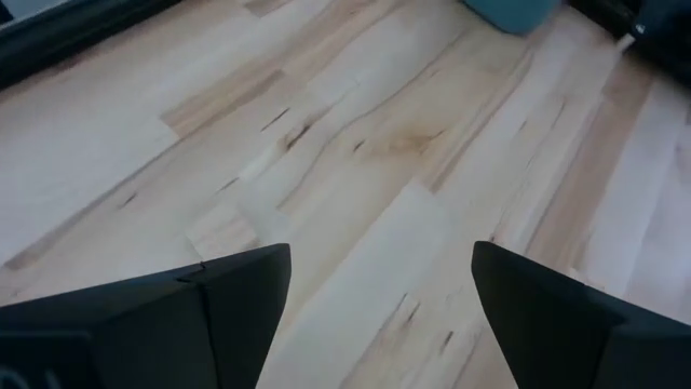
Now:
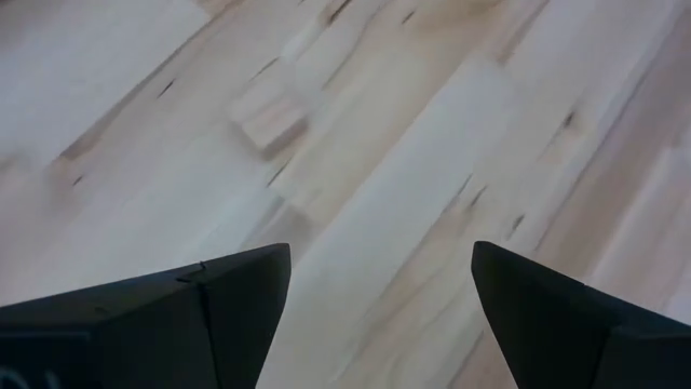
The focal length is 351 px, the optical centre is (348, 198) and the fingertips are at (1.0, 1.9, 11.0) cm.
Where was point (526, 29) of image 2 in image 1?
[455, 162]
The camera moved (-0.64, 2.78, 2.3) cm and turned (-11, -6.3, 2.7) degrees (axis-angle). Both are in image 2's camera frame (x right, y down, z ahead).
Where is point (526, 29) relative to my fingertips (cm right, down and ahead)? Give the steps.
Same point in image 1: (455, 162)
Lens distortion: small
With the camera's turn undone = (455, 162) rotated by (11, 6.3, -2.7) degrees = (501, 82)
Disparity in y = 82 − 29 = 53 px
Pixels from centre = 82 − 198 = -116 px
Depth = (focal length × move down − pixels from centre × move ahead) ÷ disparity = (351 × 2.78 − (-116) × 2.3) ÷ 53 = (975.78 − (-266.8)) ÷ 53 = 1242.58 ÷ 53 = 23.4 cm
Right of the camera ≈ 12.0 cm
Down from the camera ≈ -11.4 cm
Offset = (right, down, depth) − fingertips = (12.0, -11.4, 23.4) − (1.0, 1.9, 11.0) = (11.0, -13.3, 12.4) cm
Between the fingers? no
